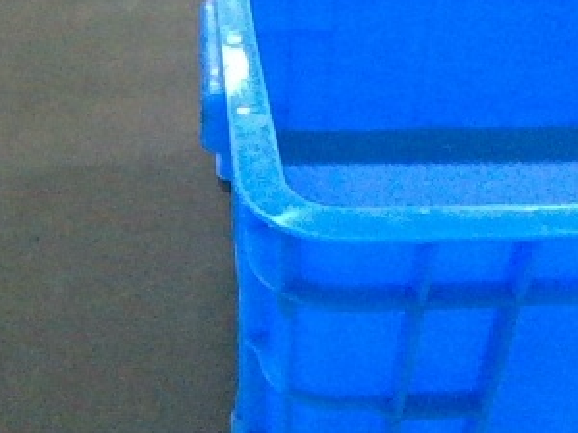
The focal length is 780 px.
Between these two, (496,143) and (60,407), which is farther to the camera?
(496,143)

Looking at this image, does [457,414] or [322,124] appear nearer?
[457,414]

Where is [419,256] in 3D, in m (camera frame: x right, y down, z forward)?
(0.036, 0.011, 0.224)

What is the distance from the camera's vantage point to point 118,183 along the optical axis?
52.1 centimetres

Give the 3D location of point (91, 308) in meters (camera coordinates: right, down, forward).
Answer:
(-0.107, 0.050, 0.420)

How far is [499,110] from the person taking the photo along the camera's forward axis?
0.569 m

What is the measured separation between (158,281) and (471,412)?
0.735 feet

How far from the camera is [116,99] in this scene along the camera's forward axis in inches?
24.59

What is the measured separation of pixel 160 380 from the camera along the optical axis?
383 mm

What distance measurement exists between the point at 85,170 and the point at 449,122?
0.858 ft

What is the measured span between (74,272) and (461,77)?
29.5 cm

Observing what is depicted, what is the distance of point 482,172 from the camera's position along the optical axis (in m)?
0.535

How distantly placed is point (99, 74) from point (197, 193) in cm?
20.9

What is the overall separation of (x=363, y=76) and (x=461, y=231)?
34.1 cm

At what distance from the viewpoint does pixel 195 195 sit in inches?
20.25

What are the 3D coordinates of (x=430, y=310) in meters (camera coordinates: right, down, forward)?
(0.041, 0.027, 0.236)

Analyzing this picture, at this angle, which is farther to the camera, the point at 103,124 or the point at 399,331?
the point at 103,124

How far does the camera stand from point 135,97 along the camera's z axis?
24.78 inches

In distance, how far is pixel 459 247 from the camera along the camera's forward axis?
0.730 feet

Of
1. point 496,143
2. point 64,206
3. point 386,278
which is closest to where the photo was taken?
point 386,278

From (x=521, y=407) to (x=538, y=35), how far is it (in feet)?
1.117

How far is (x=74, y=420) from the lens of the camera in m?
0.360

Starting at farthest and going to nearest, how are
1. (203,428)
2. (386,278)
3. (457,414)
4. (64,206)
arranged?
(64,206) > (203,428) > (457,414) > (386,278)
